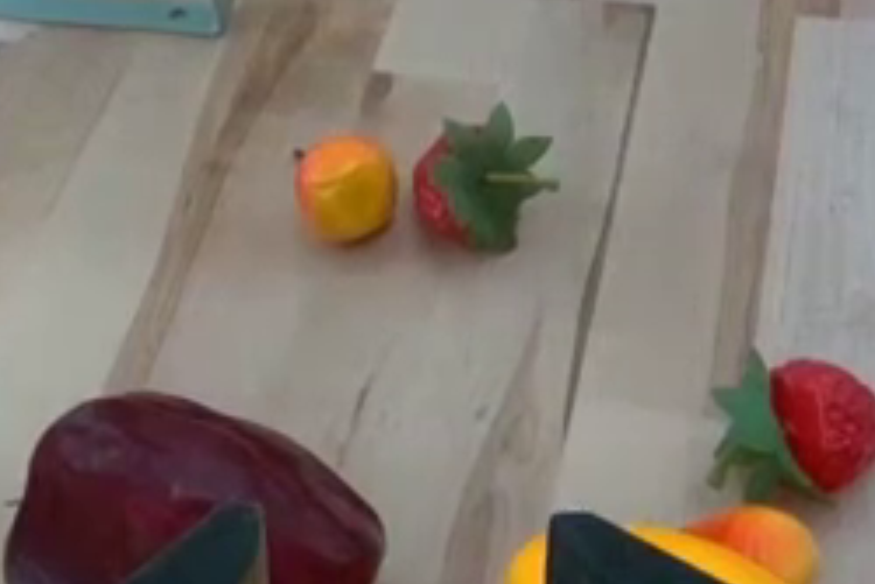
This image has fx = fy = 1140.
Dragging the mouse pointer from the yellow fruit at pixel (344,173) to the maroon fruit at pixel (141,456) in this image, which way would it move, left or right?
A. right
B. left
Answer: B.
If the arm must stay on the far side of the yellow fruit at pixel (344,173) from the maroon fruit at pixel (141,456), which side of the yellow fruit at pixel (344,173) should it be on, left or right?
A. right
B. left
Answer: A.
